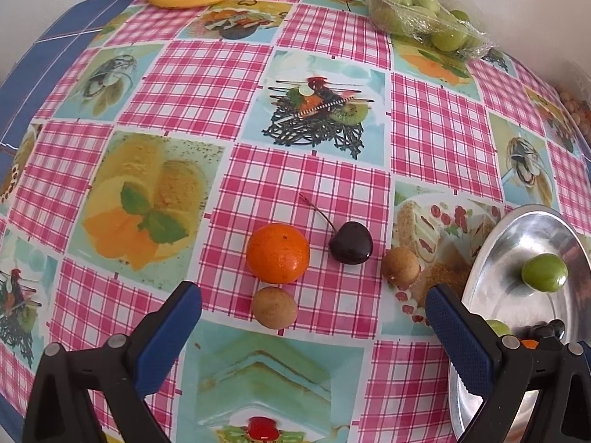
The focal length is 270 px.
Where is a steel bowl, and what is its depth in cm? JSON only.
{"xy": [495, 292], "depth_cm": 17.9}
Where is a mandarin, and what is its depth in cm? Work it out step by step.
Pixel: (276, 251)
Edge pixels: (245, 253), (309, 253)
Apparent span = 309 - 245 = 64 px
Actual span: about 3.6 cm
Depth = focal length * actual span / apparent span = 270 * 3.6 / 64 = 15.2 cm
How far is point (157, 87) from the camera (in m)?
0.213
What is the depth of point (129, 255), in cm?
15.8
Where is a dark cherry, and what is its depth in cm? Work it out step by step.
Pixel: (351, 243)
Edge pixels: (338, 260), (367, 229)
Apparent span = sqrt((367 - 338)^2 + (260 - 229)^2) = 42 px
Actual span: about 2.7 cm
Depth = focal length * actual span / apparent span = 270 * 2.7 / 42 = 17.4 cm
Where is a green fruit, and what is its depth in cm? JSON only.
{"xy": [534, 272], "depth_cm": 16.8}
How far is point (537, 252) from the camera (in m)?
0.194
